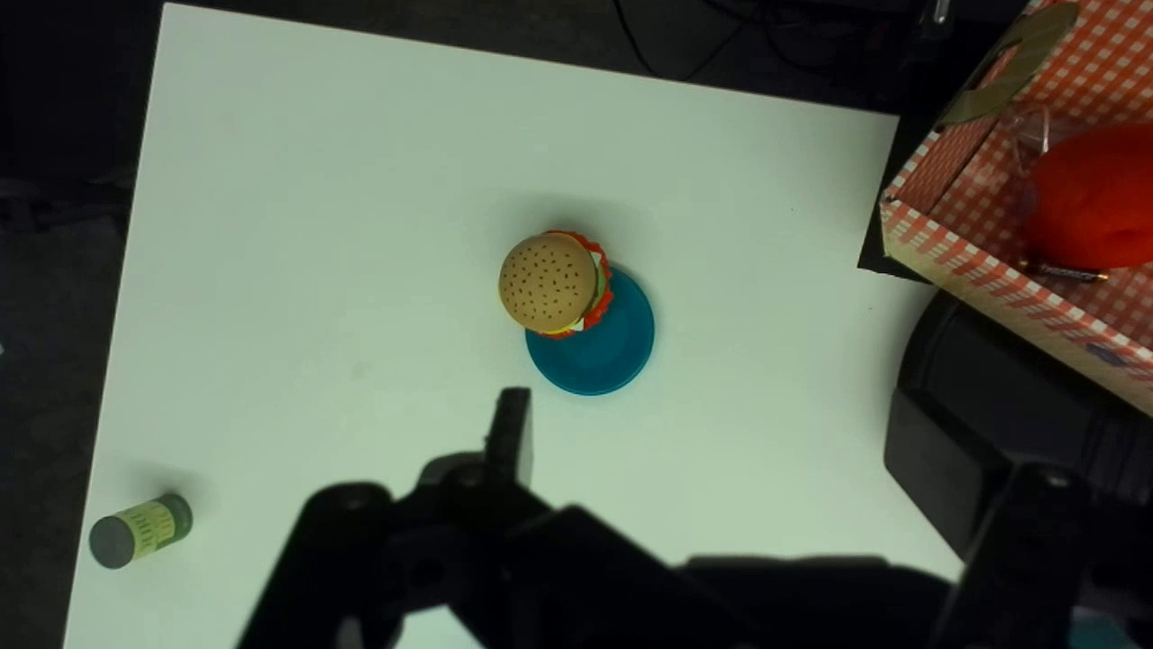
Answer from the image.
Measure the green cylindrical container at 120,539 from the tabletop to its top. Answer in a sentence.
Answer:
I'd say 6.2 cm.
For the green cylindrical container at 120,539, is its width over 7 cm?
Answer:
No
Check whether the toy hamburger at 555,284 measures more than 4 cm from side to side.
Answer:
Yes
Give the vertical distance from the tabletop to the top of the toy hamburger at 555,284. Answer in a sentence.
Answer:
It reaches 7.3 cm.
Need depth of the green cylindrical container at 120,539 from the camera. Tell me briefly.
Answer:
Around 53.8 cm.
